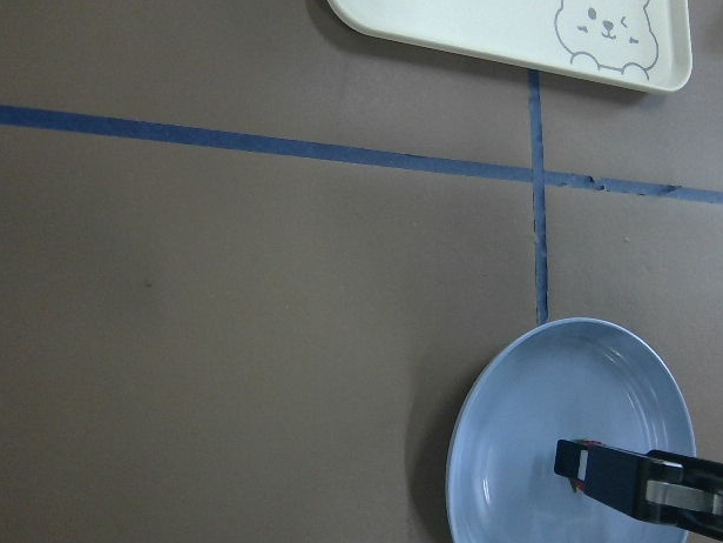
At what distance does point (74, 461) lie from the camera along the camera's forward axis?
266 mm

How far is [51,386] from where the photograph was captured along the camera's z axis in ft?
0.870

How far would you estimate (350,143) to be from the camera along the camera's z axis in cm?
33.5

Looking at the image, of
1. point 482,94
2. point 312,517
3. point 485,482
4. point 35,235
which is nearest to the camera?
point 35,235

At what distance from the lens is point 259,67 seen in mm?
318

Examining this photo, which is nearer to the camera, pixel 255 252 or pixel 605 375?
pixel 255 252

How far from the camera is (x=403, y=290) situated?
339 mm

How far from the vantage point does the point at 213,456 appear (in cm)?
28.9

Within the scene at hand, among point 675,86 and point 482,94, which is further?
point 675,86

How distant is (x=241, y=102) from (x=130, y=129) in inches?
2.44

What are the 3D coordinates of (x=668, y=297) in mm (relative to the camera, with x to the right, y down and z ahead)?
(236, 20, 420)

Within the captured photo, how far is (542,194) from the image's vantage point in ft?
1.264

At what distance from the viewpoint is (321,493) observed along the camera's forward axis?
309mm

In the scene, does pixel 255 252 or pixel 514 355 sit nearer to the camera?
pixel 255 252

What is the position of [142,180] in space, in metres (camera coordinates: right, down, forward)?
(-0.116, -0.048, 0.289)

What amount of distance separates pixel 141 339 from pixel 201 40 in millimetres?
169

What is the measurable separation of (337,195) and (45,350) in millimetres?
175

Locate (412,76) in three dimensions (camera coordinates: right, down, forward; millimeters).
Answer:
(33, -126, 355)

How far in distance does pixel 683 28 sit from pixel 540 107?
0.538 ft

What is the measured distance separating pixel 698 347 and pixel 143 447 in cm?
40.5

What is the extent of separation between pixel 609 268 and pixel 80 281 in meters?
0.348

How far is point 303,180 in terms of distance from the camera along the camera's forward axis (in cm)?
32.2

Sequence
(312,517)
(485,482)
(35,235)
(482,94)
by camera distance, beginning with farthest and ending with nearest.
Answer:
(482,94), (485,482), (312,517), (35,235)
